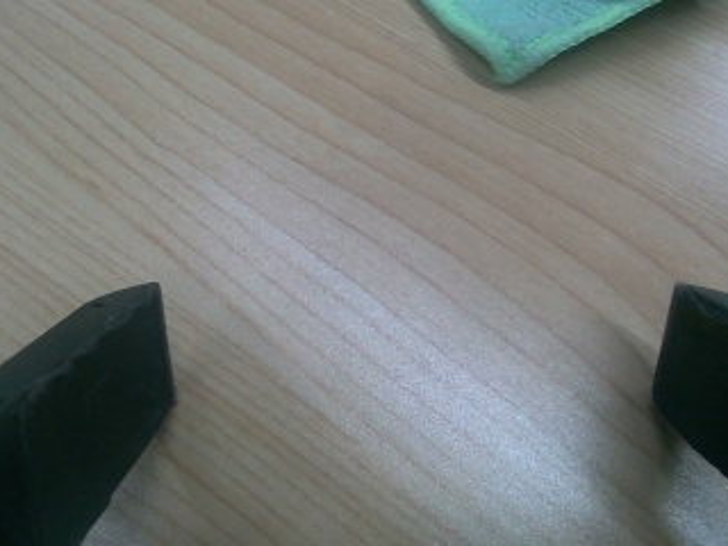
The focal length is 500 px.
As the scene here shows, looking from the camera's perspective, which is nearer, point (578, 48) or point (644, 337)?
point (644, 337)

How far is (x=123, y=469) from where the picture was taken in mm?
72

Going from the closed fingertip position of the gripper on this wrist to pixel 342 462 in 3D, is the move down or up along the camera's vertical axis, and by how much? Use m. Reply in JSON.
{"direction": "down", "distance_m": 0.027}

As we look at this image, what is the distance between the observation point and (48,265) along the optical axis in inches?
4.31

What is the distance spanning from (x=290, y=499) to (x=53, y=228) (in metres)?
0.082

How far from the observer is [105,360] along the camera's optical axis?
0.221ft

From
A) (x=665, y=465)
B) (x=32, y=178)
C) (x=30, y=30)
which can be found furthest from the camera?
(x=30, y=30)

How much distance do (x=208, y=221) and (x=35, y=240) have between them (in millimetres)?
39

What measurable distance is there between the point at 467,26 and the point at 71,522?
0.463ft

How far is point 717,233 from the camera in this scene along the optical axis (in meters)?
0.112

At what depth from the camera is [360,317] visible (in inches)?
4.07

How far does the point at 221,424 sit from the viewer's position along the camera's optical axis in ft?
0.309

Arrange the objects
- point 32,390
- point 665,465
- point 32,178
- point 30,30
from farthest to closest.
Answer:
point 30,30 > point 32,178 > point 665,465 > point 32,390

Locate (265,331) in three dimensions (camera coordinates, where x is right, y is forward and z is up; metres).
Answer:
(-0.020, 0.102, -0.012)

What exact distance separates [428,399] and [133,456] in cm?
5.2

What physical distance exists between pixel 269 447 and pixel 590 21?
0.131 metres

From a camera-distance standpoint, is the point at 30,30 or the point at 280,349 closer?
the point at 280,349

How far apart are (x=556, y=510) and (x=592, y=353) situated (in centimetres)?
3.1

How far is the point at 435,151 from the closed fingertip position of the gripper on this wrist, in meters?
0.041

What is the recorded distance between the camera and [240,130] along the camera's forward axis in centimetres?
12.6

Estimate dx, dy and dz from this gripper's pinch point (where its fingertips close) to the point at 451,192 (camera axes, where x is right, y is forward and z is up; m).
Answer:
(0.011, 0.005, 0.028)

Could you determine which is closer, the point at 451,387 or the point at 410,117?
the point at 451,387

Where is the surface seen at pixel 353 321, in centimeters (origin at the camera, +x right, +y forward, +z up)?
(-0.2, 10.3, -1.0)

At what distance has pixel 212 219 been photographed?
114 millimetres

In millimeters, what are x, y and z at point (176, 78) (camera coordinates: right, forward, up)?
(-51, 134, 53)

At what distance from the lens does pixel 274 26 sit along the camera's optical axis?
143 millimetres

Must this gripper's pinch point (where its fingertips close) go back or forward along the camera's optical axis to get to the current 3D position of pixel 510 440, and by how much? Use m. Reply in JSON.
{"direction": "back", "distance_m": 0.020}
